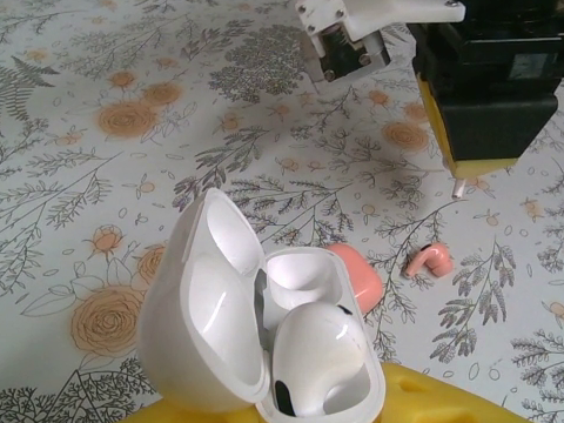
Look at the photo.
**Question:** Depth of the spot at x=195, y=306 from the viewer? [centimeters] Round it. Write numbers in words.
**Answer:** seven centimetres

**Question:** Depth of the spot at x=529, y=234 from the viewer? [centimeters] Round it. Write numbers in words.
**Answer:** thirty-one centimetres

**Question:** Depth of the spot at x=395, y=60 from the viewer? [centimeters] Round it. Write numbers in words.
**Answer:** forty-six centimetres

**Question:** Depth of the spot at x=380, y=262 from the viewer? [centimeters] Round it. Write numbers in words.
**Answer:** twenty-eight centimetres

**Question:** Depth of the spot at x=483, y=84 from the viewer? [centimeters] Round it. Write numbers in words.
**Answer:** twenty-one centimetres

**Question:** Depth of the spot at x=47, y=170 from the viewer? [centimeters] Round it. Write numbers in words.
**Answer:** thirty-one centimetres

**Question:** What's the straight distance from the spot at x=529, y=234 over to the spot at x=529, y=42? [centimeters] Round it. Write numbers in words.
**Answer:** seventeen centimetres

